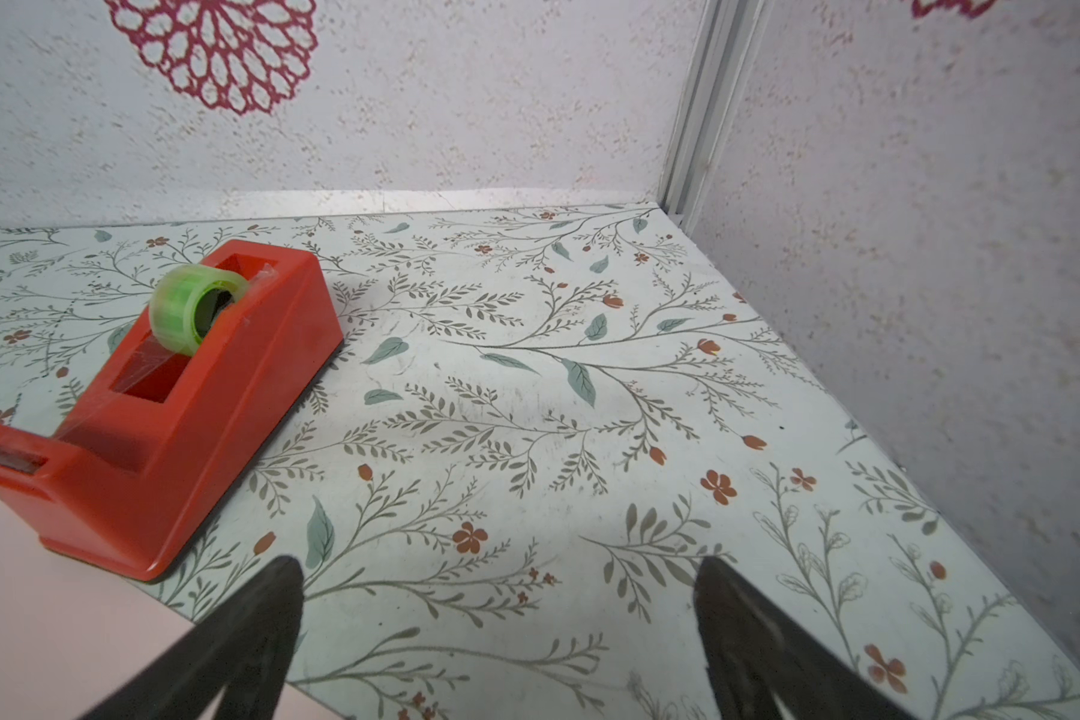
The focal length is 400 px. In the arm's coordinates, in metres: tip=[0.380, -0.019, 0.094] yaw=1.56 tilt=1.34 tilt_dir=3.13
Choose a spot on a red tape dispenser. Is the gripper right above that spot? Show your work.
Red tape dispenser: pixel (171, 431)
Spot straight below the gripper: (501, 688)
Gap right in the image ~ -0.136 m
Gap up in the image ~ 0.067 m
Image right, in the arm's axes = (cos(yaw), sin(yaw)) = (cos(1.56), sin(1.56)) = (0.011, 1.000)
Image up, in the arm's axes = (-sin(yaw), cos(yaw)) = (-1.000, 0.011)
Move = gap right * image right + gap up * image up = -0.136 * (0.011, 1.000) + 0.067 * (-1.000, 0.011) = (-0.068, -0.135) m
New position = tip + move = (0.380, -0.019) + (-0.068, -0.135) = (0.312, -0.154) m
Length of the move = sqrt((-0.068)**2 + (-0.135)**2) = 0.151 m
Lined up (within 0.02 m)? 0.151 >= 0.02, so no
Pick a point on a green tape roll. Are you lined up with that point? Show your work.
Green tape roll: pixel (192, 305)
Spot straight below the gripper: (501, 688)
Gap right in the image ~ -0.140 m
Gap up in the image ~ 0.111 m
Image right, in the arm's axes = (cos(yaw), sin(yaw)) = (cos(1.56), sin(1.56)) = (0.011, 1.000)
Image up, in the arm's axes = (-sin(yaw), cos(yaw)) = (-1.000, 0.011)
Move = gap right * image right + gap up * image up = -0.140 * (0.011, 1.000) + 0.111 * (-1.000, 0.011) = (-0.113, -0.139) m
New position = tip + move = (0.380, -0.019) + (-0.113, -0.139) = (0.267, -0.158) m
Length of the move = sqrt((-0.113)**2 + (-0.139)**2) = 0.179 m
Lined up (within 0.02 m)? 0.179 >= 0.02, so no
